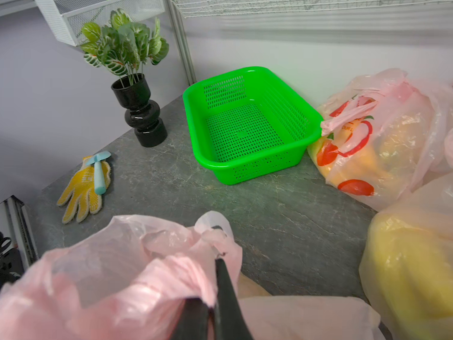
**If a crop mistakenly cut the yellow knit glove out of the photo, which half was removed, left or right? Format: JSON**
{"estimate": "left"}

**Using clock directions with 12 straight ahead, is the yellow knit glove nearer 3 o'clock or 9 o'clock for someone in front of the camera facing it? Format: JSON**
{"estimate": "3 o'clock"}

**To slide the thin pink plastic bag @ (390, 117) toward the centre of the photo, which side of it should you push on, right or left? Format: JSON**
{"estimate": "right"}

